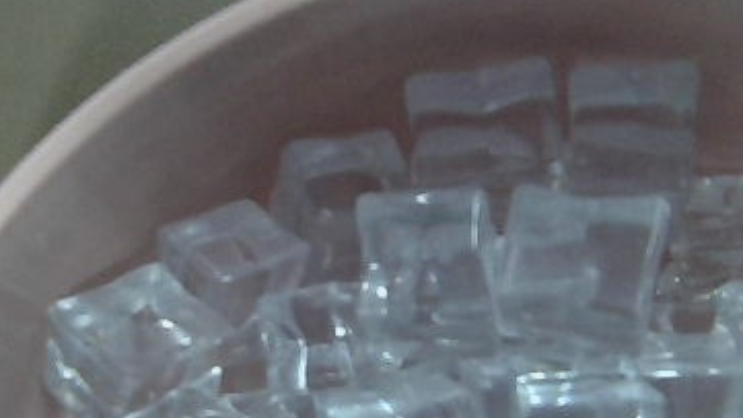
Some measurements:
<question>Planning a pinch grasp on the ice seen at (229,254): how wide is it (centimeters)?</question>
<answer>2.1 centimeters</answer>
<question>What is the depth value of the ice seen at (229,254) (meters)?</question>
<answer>0.172 meters</answer>
